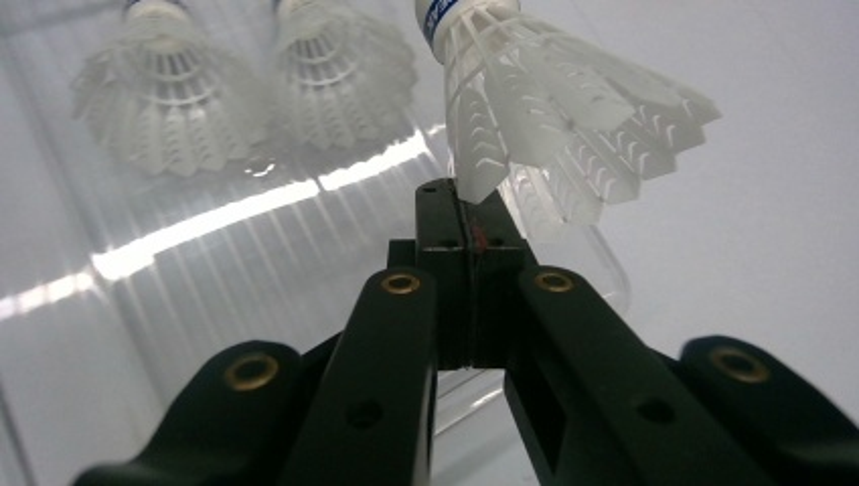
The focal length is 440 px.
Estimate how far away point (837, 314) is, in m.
0.238
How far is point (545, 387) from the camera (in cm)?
7.1
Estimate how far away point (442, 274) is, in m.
0.090
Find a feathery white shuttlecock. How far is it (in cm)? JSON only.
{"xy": [347, 77], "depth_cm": 21.7}
